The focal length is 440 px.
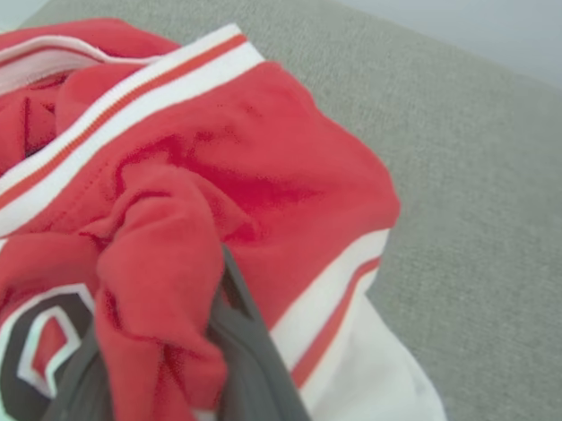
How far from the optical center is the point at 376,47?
27.7cm

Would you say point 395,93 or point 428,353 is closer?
point 428,353

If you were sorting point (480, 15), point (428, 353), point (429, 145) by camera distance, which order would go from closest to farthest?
point (428, 353), point (429, 145), point (480, 15)

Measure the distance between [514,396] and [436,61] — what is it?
7.71 inches

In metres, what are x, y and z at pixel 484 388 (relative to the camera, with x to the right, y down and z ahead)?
(0.067, 0.060, 0.160)

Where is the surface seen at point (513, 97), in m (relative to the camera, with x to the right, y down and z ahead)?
(0.128, -0.063, 0.285)

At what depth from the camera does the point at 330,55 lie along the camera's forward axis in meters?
0.258

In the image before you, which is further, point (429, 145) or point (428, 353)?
point (429, 145)

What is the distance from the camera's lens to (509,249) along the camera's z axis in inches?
7.94

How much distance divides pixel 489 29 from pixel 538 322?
30.6 cm

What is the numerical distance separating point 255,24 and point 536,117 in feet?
0.533

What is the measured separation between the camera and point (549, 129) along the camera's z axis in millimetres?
273

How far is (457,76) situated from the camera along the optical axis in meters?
0.281

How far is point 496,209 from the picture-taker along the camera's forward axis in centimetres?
21.5

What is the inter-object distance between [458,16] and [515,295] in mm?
299

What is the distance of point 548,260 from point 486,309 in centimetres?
4.4

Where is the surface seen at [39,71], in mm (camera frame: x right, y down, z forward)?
(-96, -58, 163)

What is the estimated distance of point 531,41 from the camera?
1.356 feet

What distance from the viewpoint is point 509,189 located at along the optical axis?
0.742 feet

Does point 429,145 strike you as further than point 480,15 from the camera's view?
No

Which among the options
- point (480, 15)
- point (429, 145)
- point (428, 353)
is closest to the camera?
point (428, 353)

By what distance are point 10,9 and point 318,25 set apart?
42.7 cm

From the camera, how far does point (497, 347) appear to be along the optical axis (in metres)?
0.171
